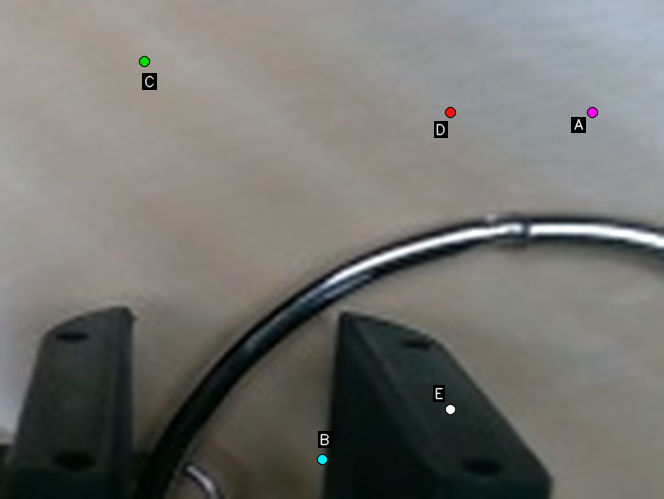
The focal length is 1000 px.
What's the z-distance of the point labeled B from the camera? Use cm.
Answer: 11.1 cm
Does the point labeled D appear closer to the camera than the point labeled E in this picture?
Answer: nope
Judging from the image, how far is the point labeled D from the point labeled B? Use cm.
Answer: 3.9 cm
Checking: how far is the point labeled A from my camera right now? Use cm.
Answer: 11.0 cm
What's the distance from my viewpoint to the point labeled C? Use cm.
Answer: 10.2 cm
